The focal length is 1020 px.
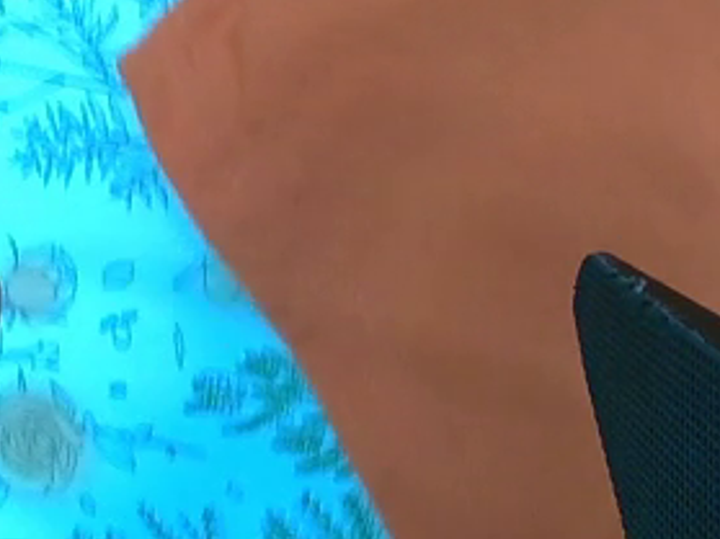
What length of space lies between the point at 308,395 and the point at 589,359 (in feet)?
0.31

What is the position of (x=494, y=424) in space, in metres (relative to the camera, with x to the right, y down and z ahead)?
(0.028, 0.032, 0.224)

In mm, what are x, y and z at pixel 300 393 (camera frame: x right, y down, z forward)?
(-14, 27, 233)

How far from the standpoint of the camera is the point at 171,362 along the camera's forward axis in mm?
237

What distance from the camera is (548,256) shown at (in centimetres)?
21.6

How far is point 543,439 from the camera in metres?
0.22

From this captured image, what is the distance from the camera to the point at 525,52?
210 mm

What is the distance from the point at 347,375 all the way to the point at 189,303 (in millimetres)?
40

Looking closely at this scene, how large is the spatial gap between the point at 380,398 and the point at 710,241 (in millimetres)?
76

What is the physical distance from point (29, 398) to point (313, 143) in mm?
97

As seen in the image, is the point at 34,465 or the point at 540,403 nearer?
the point at 540,403

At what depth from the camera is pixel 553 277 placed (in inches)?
8.53

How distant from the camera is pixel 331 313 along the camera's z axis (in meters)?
0.22

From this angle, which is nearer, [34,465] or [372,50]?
[372,50]

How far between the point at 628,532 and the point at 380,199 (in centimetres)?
10.0

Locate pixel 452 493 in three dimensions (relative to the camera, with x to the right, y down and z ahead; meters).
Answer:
(0.020, 0.048, 0.228)

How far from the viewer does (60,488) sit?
24.8 cm

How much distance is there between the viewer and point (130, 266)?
23.5 cm

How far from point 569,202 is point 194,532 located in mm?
115

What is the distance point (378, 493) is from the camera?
23.2 centimetres

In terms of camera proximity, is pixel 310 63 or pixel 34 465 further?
pixel 34 465
